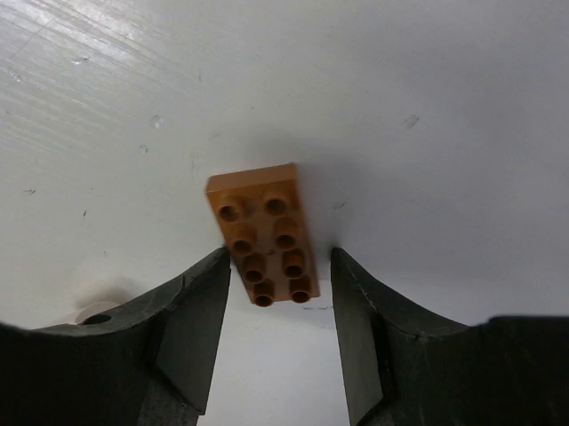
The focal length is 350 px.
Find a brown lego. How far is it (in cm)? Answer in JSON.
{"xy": [255, 203], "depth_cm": 12.2}
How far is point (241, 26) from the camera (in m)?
0.09
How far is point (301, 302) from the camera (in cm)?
15.6
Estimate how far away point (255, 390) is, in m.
0.23
